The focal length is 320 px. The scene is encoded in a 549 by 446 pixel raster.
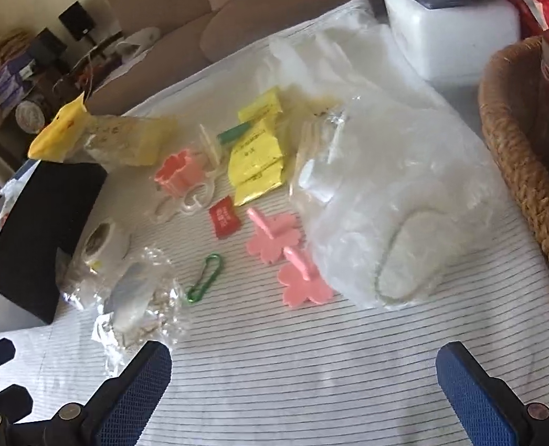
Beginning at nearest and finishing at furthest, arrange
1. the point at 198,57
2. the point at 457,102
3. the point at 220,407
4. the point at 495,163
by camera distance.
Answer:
the point at 495,163, the point at 220,407, the point at 457,102, the point at 198,57

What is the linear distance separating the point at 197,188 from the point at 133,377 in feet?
0.89

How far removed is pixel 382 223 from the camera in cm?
13.6

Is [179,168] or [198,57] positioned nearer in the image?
[179,168]

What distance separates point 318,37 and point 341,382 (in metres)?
0.42

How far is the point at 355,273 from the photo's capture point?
13.8 cm

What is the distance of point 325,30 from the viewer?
1.351 ft

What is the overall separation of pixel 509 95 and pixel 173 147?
397 millimetres

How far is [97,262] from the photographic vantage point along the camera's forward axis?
0.31 meters

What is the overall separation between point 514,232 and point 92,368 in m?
0.37

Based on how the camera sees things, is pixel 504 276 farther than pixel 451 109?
No

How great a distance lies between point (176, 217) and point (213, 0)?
4.341 ft

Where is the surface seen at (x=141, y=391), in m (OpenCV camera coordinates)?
(-0.043, 0.051, 0.085)

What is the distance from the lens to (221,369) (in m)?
0.20

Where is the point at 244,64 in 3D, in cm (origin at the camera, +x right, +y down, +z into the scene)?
(-5.5, -26.5, 49.4)

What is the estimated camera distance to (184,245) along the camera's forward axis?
295mm

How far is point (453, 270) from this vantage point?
0.567ft

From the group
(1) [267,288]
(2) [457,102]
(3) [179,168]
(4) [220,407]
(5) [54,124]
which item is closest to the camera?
(4) [220,407]

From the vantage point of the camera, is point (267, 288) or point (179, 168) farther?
point (179, 168)

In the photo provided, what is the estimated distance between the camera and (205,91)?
50.1 centimetres

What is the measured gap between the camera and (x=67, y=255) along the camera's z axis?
38.8 cm

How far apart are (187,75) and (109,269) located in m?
0.89

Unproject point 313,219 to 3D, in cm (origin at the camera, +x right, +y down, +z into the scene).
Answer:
(2.8, -0.3, 23.5)
